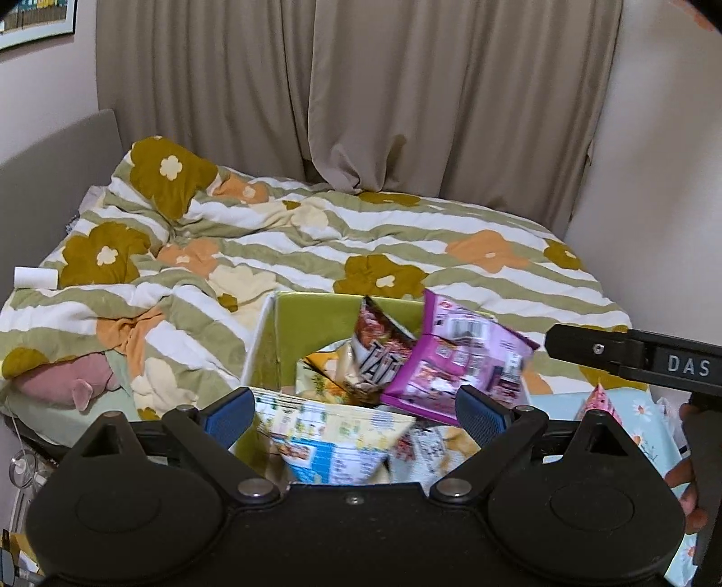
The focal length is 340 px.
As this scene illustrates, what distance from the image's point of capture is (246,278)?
76.3 centimetres

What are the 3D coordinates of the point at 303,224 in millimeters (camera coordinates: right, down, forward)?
(-157, -267, 951)

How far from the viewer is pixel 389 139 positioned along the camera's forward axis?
108.7 centimetres

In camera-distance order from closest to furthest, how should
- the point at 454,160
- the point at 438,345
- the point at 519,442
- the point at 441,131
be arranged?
the point at 519,442 → the point at 438,345 → the point at 441,131 → the point at 454,160

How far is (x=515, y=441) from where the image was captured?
7.7 centimetres

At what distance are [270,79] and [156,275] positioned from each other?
2.703 ft

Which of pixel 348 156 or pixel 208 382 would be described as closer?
pixel 208 382

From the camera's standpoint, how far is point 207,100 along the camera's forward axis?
1.003m

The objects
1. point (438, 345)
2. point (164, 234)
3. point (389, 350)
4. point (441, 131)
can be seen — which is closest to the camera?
point (438, 345)

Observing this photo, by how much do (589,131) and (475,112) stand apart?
52.0 centimetres

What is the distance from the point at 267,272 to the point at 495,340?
2.096ft

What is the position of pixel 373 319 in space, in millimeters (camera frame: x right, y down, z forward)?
(15, 3, 295)

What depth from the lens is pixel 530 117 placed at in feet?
3.394

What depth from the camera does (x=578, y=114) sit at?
3.254 feet

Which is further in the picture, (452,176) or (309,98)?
(452,176)

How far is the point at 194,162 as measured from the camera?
2.857ft

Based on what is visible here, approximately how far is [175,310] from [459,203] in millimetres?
1077

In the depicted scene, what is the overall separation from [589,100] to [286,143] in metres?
1.281

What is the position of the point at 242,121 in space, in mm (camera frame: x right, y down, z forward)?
(-443, -755, 1096)

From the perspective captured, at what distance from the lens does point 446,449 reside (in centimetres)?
23.7

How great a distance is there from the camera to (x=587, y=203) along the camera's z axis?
115.6 cm

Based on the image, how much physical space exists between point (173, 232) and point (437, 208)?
34.82 inches

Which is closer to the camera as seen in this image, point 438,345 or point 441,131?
point 438,345
